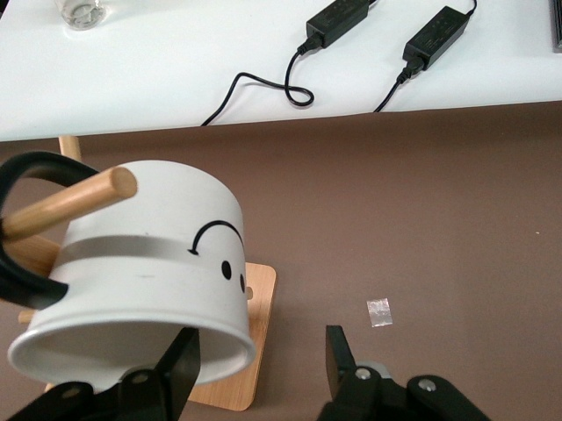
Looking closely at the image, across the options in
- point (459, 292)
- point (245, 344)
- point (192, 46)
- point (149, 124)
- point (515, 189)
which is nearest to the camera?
point (245, 344)

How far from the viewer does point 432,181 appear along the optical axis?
0.45 meters

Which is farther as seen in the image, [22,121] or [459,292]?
[22,121]

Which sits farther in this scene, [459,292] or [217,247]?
[459,292]

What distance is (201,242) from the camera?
0.476 feet

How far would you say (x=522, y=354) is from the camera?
358 millimetres

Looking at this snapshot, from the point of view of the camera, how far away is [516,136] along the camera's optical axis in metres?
0.46

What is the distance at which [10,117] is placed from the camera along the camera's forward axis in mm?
579

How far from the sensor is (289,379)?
1.217ft

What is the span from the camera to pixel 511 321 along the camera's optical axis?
1.221 ft

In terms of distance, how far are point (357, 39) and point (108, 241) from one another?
56.7cm

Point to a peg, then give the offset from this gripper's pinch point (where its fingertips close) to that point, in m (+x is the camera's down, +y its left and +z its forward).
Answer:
(75, 200), offset (-0.066, 0.051, -0.064)

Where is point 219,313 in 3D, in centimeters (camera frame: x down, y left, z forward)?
(3.9, 2.5, 13.3)

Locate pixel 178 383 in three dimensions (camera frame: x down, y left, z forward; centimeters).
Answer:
(6.5, 4.0, 12.9)

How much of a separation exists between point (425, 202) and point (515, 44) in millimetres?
330

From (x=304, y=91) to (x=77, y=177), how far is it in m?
0.44

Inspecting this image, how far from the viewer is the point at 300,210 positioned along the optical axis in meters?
0.45

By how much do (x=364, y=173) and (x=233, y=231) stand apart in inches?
13.05
